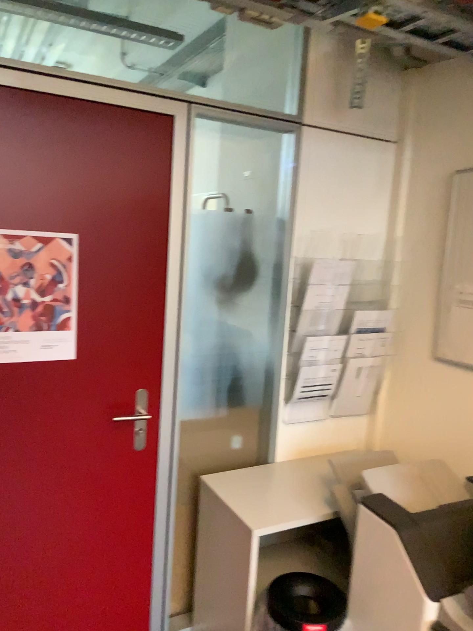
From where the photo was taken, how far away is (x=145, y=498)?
1.99 meters

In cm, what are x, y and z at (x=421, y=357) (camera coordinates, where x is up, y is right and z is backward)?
(-20, 77, -218)

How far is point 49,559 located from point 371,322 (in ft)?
5.19

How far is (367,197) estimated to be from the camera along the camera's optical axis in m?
2.31

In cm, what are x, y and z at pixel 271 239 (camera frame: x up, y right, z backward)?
(30, 15, -223)

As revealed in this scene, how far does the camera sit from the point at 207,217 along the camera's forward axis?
2.16 meters

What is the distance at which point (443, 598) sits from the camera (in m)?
1.34

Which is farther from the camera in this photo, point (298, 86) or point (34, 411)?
point (298, 86)

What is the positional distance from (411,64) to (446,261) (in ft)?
2.78

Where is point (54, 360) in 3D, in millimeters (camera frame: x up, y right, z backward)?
(-171, -606, -1750)

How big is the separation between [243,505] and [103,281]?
0.93m

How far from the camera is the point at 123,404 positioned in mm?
1894

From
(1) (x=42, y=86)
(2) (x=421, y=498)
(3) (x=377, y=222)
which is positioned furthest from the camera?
(3) (x=377, y=222)

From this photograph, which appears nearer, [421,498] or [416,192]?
[421,498]

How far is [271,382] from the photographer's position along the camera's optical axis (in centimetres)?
221

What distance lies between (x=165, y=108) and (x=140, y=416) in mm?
1103

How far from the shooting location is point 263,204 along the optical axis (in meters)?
2.26

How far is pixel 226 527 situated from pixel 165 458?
368 millimetres

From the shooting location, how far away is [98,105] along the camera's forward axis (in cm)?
170

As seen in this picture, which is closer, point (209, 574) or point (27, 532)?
point (27, 532)

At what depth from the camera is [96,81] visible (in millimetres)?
1688

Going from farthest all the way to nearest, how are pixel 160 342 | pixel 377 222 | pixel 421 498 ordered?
pixel 377 222 → pixel 160 342 → pixel 421 498

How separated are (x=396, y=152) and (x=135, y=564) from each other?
2014 mm
